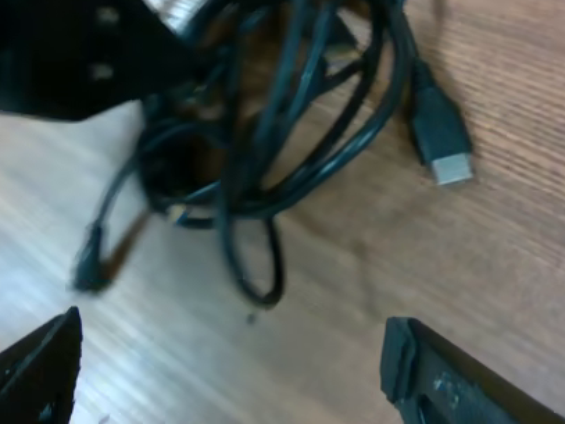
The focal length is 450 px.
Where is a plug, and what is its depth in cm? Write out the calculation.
Location: (439, 131)
Opposite edges: (413, 64), (457, 181)
Apparent size = √((457 - 413)² + (181 - 64)²) = 125 px
Physical size ≈ 5.3 cm
Distance = focal length × physical size / apparent size = 450 × 5.3 / 125 = 19.1 cm
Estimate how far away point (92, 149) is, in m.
0.259
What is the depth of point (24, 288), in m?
0.265
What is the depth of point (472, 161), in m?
0.188
